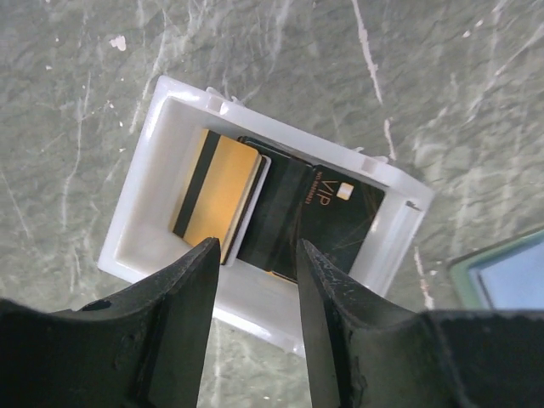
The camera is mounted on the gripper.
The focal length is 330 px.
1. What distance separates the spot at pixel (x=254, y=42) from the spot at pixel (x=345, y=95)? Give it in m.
0.079 m
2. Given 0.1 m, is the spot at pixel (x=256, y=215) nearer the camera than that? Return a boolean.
false
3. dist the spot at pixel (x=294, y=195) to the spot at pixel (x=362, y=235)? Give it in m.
0.058 m
